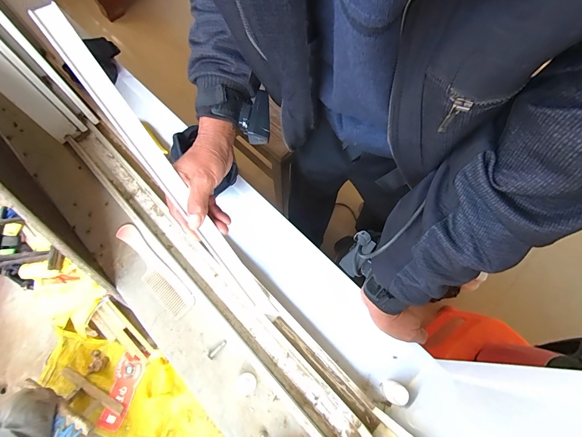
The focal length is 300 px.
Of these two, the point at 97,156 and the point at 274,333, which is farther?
the point at 97,156

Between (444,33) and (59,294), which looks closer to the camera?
(444,33)

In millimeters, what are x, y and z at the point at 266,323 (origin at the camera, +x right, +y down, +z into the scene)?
(-38, 162, 463)

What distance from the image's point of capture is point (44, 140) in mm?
682

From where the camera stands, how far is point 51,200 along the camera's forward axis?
0.577 meters

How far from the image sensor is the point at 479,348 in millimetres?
846

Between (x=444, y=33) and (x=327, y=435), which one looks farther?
(x=327, y=435)

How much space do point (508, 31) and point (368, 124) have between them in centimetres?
28.0

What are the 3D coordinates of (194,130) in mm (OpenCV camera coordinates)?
(-188, -170, 582)

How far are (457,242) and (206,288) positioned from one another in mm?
388

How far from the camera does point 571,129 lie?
179 millimetres

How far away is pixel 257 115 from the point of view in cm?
41.5

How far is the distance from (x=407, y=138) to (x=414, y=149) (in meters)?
0.022

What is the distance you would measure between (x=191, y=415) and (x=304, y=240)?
0.934 meters

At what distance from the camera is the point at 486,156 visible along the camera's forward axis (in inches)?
9.17

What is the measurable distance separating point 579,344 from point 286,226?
2.406 feet

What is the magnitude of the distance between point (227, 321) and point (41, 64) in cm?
52.8

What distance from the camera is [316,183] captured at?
82.8cm

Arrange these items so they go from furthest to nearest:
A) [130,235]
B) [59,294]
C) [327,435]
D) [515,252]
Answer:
[59,294] → [130,235] → [327,435] → [515,252]

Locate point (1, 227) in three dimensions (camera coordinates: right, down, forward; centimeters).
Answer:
(-134.6, 4.3, 139.7)

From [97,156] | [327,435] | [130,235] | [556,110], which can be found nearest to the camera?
[556,110]

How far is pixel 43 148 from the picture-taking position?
2.182 ft

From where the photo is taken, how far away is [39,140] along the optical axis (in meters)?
0.678
